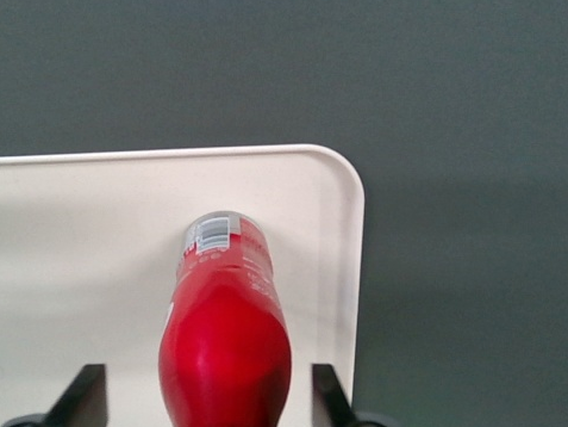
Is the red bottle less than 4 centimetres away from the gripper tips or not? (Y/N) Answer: Y.
